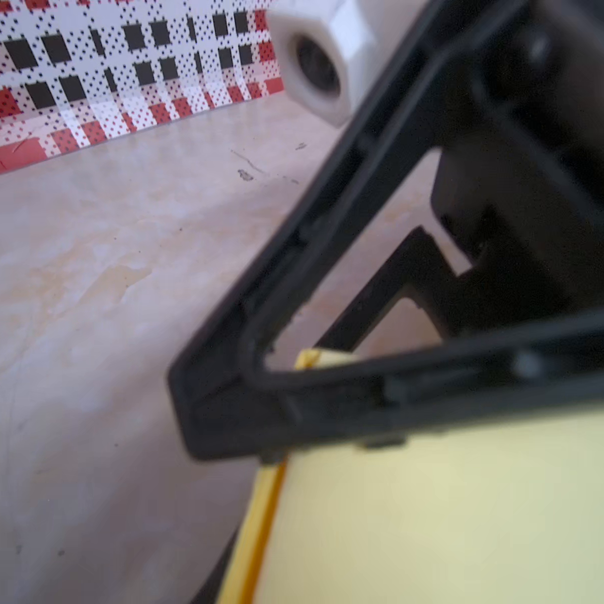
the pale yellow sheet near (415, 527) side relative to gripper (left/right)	right
